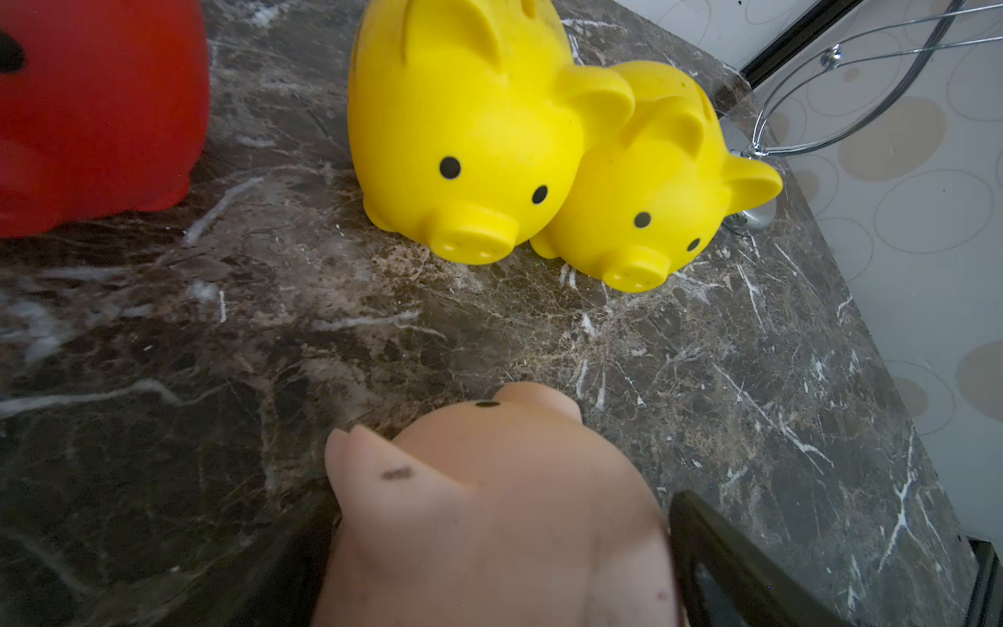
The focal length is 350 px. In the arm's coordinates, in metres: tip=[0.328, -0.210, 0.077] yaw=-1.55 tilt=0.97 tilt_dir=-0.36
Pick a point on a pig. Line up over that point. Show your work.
Pig: pixel (478, 114)
Going straight down, the gripper lands at: (497, 511)
Gap right in the image ≈ -0.018 m
Gap up in the image ≈ 0.108 m
Image right, in the arm's axes = (cos(yaw), sin(yaw)) = (cos(-1.55), sin(-1.55)) = (0.021, -1.000)
Image up, in the arm's axes = (-sin(yaw), cos(yaw)) = (1.000, 0.021)
Move = gap right × image right + gap up × image up = -0.018 × (0.021, -1.000) + 0.108 × (1.000, 0.021) = (0.108, 0.020) m
New position = tip + move = (0.328, -0.210) + (0.108, 0.020) = (0.436, -0.190) m
Distance to move = √(0.108² + 0.020²) = 0.110 m
Already lined up (within 0.02 m)? 0.110 ≥ 0.02, so no
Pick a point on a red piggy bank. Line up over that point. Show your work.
Red piggy bank: pixel (102, 64)
Going straight down, the gripper lands at: (497, 511)
Gap right in the image ≈ -0.104 m
Gap up in the image ≈ 0.088 m
Image right, in the arm's axes = (cos(yaw), sin(yaw)) = (cos(-1.55), sin(-1.55)) = (0.021, -1.000)
Image up, in the arm's axes = (-sin(yaw), cos(yaw)) = (1.000, 0.021)
Move = gap right × image right + gap up × image up = -0.104 × (0.021, -1.000) + 0.088 × (1.000, 0.021) = (0.086, 0.106) m
New position = tip + move = (0.328, -0.210) + (0.086, 0.106) = (0.414, -0.104) m
Distance to move = √(0.086² + 0.106²) = 0.136 m
Already lined up (within 0.02 m)? 0.136 ≥ 0.02, so no
